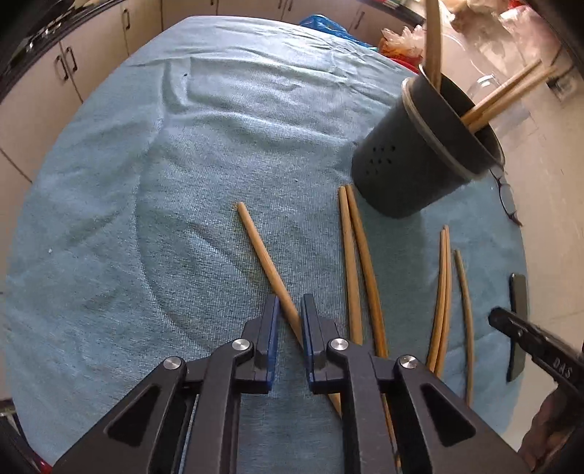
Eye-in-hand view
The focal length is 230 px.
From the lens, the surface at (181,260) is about 5 inches away.
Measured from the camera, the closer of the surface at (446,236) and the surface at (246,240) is the surface at (246,240).
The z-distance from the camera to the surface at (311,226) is 6 inches.
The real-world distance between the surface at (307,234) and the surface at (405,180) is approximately 3 inches.
